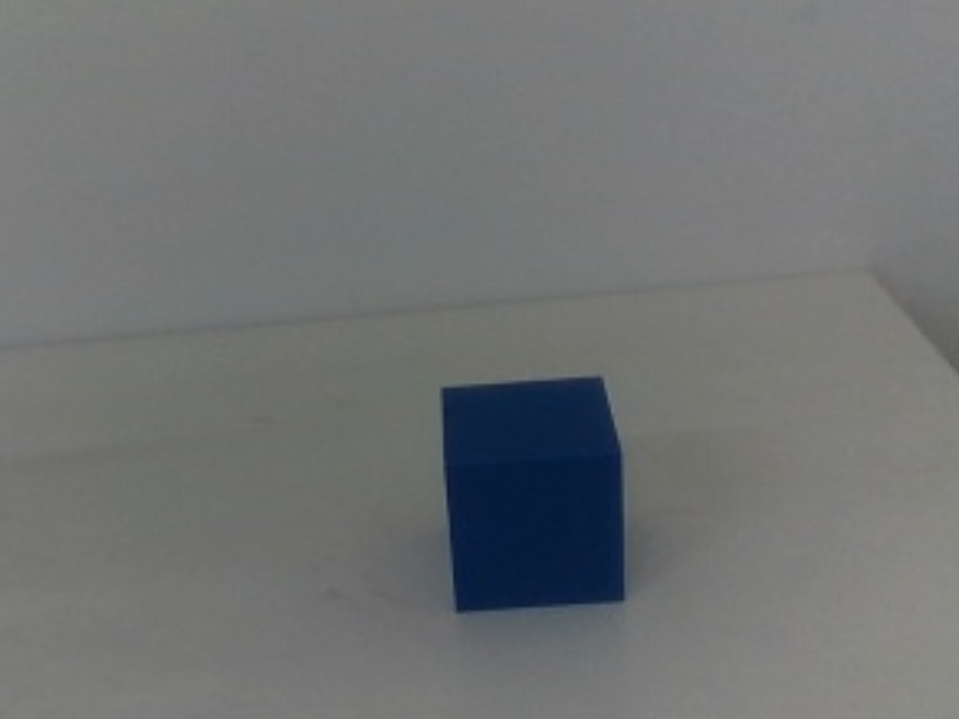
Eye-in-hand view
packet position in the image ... not in frame
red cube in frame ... no
